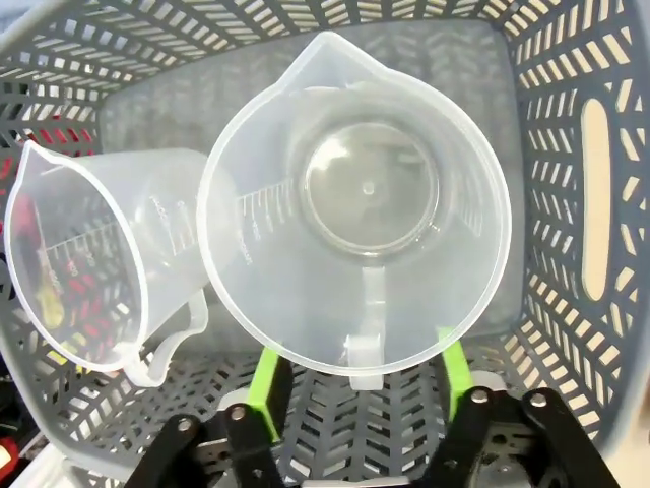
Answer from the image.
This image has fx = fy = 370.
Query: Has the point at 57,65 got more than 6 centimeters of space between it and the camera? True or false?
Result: True.
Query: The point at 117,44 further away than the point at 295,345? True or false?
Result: True.
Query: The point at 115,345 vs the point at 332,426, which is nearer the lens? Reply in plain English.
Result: The point at 115,345 is the nearer one.
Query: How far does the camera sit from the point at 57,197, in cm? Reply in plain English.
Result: It's roughly 14.2 centimeters from the lens.
